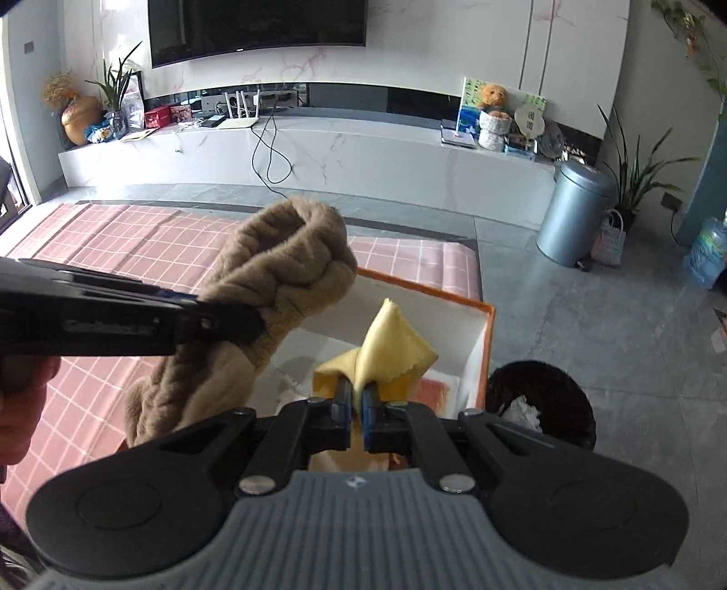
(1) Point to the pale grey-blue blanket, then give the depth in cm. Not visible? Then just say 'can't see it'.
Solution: can't see it
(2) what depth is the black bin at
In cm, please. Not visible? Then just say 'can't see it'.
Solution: 60.9 centimeters
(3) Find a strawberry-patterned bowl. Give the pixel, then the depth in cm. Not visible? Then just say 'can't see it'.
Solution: can't see it
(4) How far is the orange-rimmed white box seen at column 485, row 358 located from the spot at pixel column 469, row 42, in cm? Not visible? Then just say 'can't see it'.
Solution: 151.3 centimeters
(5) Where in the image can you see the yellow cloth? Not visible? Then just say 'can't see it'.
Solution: column 390, row 349
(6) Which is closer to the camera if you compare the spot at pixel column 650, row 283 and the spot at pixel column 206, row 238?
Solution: The spot at pixel column 206, row 238
